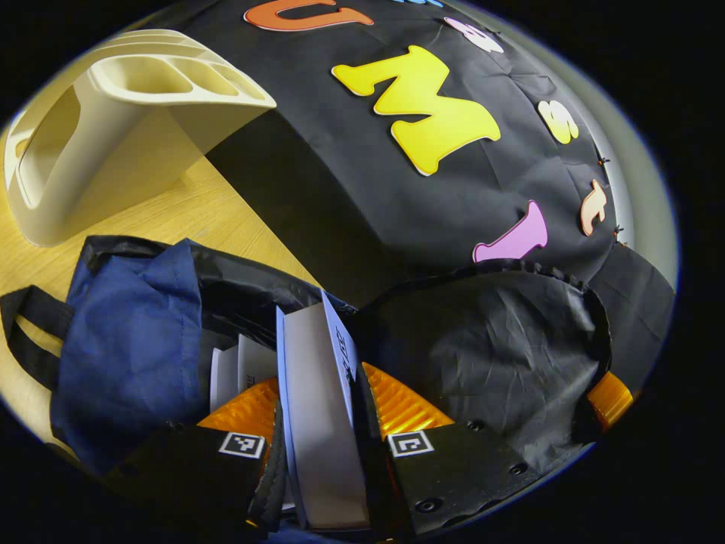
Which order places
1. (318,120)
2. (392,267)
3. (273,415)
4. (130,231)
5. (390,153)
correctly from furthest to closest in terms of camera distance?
(392,267) → (390,153) → (318,120) → (130,231) → (273,415)

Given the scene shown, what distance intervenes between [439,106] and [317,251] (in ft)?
1.531

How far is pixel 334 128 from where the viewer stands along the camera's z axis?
0.382 meters

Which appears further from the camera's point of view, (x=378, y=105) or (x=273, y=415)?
(x=378, y=105)

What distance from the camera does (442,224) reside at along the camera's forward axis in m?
0.486

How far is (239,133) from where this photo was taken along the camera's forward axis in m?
0.339

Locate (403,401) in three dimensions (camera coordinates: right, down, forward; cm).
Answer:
(2.2, 7.1, 10.0)

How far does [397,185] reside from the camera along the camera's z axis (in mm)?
461

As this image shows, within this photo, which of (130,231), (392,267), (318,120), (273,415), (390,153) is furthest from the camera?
(392,267)

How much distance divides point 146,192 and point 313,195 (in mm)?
309

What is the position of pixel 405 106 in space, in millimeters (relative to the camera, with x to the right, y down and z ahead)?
(104, -386, 379)

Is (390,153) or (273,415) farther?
(390,153)

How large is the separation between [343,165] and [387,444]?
0.475 meters

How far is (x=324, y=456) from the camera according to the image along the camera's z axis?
0.245ft

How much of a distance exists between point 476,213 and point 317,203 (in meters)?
0.357

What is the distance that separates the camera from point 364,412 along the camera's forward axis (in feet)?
0.306

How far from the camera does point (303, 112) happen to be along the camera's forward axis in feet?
1.152

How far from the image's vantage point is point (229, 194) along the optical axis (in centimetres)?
37.6

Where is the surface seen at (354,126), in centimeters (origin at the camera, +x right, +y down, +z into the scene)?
(-0.4, -32.2, 38.8)

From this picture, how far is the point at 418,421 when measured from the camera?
83 millimetres

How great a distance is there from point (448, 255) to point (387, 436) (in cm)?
48.7

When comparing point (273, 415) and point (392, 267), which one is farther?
point (392, 267)

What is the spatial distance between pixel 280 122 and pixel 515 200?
0.583 m
